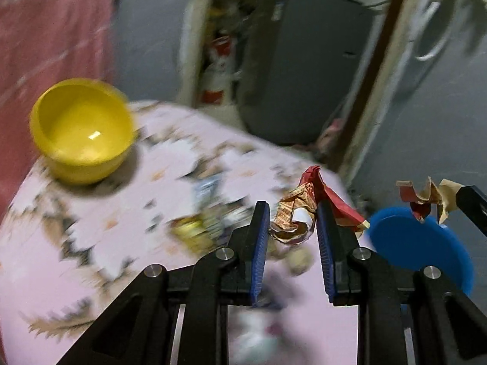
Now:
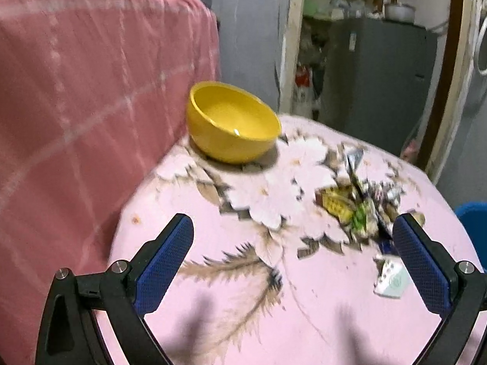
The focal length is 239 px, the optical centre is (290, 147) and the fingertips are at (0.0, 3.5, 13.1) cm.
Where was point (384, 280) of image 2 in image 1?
[241, 351]
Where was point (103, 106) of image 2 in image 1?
out of view
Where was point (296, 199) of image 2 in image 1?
[148, 232]
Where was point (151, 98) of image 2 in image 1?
[5, 113]
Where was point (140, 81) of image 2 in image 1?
out of view
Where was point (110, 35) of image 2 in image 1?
out of view
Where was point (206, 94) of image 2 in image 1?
[59, 98]
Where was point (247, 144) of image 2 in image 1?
[88, 167]
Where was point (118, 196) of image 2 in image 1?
out of view
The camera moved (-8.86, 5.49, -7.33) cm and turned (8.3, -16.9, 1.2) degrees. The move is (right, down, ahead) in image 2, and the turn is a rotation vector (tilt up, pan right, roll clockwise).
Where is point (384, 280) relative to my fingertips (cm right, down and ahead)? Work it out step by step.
In image 1: (241, 351)
Lens distortion: too large to triangulate
Depth ≈ 19.5 cm
Right of the camera ≈ 9.3 cm
Down from the camera ≈ 13.1 cm
From the fingertips = (right, down, depth) - fingertips = (9.3, 13.1, 19.5) - (0.0, 3.5, 13.1) = (9.3, 9.6, 6.4) cm
Would closing now pinch that exact spot? no
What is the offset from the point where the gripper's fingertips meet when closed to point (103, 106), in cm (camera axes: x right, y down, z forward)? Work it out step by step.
In image 1: out of view, so can't triangulate
Depth ≈ 17.4 cm
Right of the camera ≈ -18.0 cm
Down from the camera ≈ -4.0 cm
From the fingertips = (right, down, depth) - fingertips = (-18.0, -4.0, 17.4) - (0.0, 3.5, 13.1) = (-18.0, -7.5, 4.3) cm
Would closing now pinch that exact spot? no
